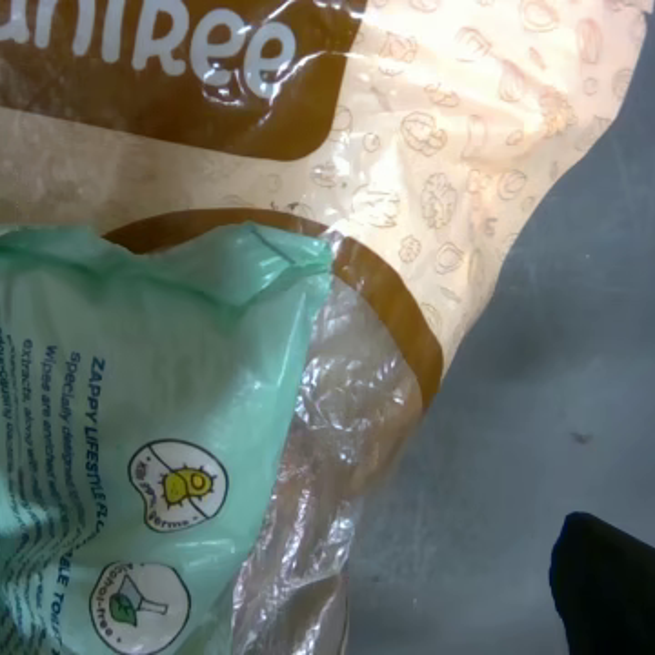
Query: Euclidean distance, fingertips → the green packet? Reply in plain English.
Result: Roughly 0.046 meters.
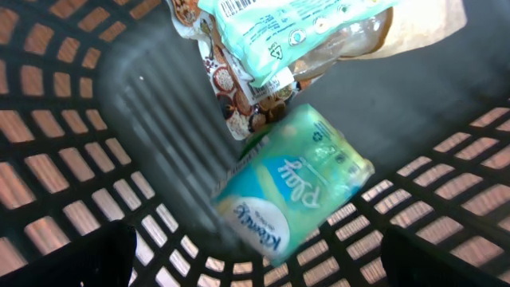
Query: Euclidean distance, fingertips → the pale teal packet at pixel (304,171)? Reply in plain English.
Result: Roughly 0.046 meters.
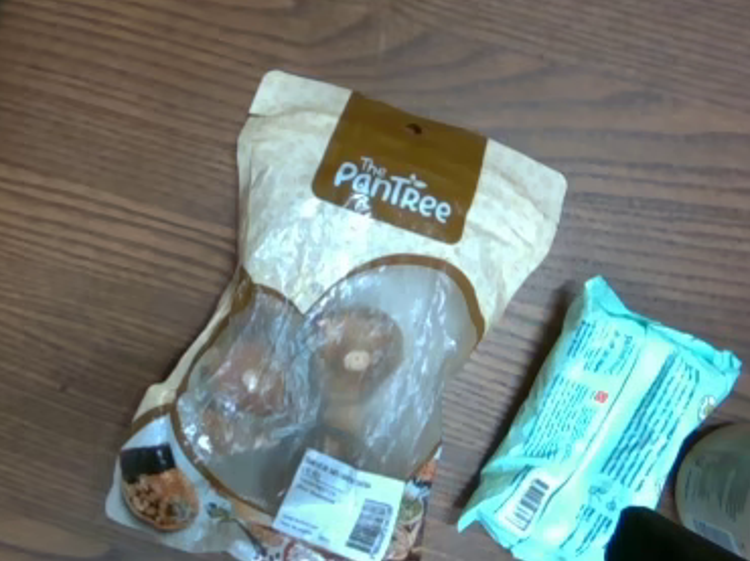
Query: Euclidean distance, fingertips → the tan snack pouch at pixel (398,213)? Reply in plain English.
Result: Roughly 0.211 meters.
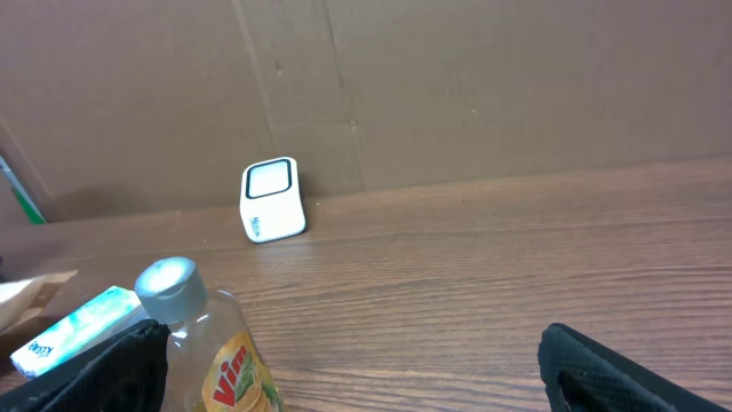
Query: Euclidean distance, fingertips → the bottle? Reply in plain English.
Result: Roughly 0.152 meters.
